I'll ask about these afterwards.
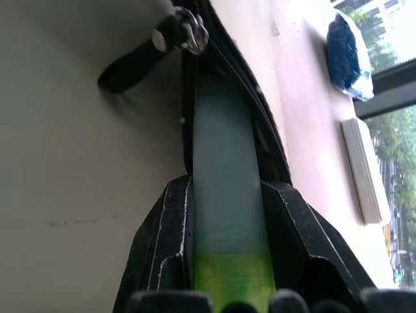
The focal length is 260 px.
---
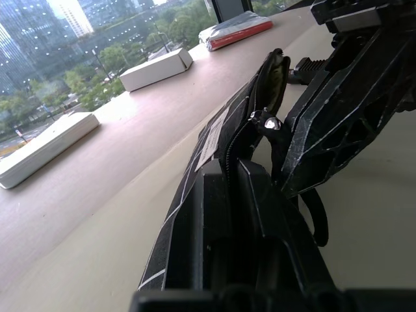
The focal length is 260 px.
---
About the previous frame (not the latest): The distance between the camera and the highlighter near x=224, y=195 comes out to 87 mm.
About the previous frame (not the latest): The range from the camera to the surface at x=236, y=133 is 99 mm.
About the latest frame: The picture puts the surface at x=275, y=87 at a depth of 130 mm.
